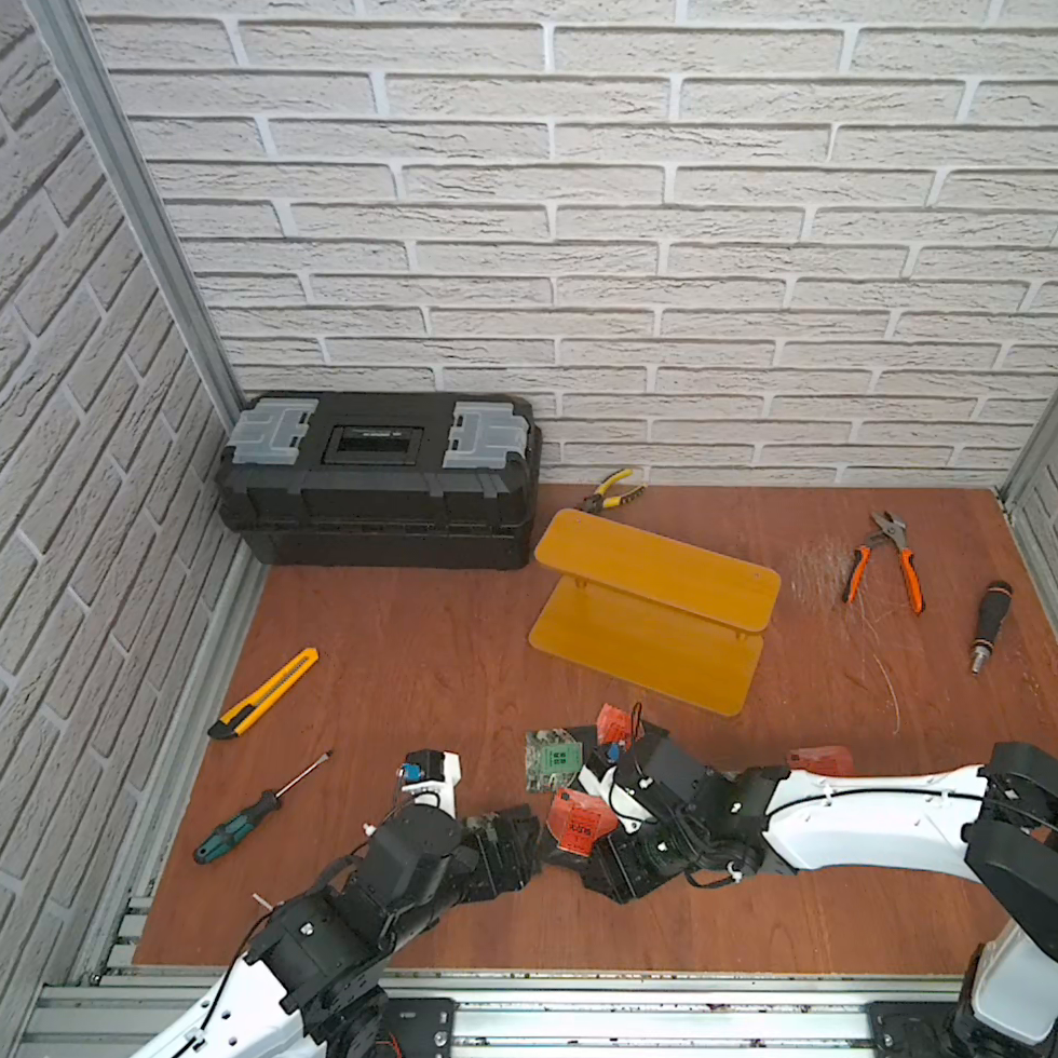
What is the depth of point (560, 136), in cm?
86.0
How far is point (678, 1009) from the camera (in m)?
0.787
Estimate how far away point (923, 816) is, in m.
0.516
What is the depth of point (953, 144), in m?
0.871
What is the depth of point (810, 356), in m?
1.089
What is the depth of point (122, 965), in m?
0.816
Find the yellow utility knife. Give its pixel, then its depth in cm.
(235, 720), 96.1 cm
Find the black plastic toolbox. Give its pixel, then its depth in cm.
(337, 476), 100.7 cm
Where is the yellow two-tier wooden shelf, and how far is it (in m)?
(634, 605), 0.942 m
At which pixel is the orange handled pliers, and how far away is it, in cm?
(889, 529), 116.7 cm
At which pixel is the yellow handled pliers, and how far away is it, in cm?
(598, 500), 121.2 cm
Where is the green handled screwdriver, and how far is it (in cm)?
(225, 837), 85.8 cm
